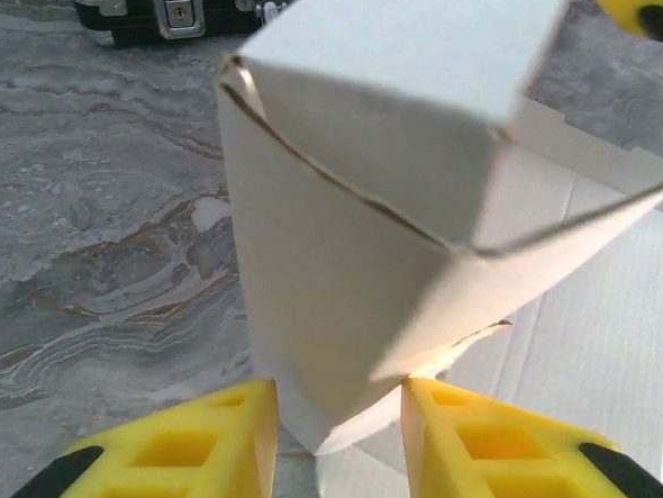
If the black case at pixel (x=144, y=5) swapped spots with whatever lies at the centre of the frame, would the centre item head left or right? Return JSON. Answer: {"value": "left"}
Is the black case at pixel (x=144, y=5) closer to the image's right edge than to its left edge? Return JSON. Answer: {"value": "no"}
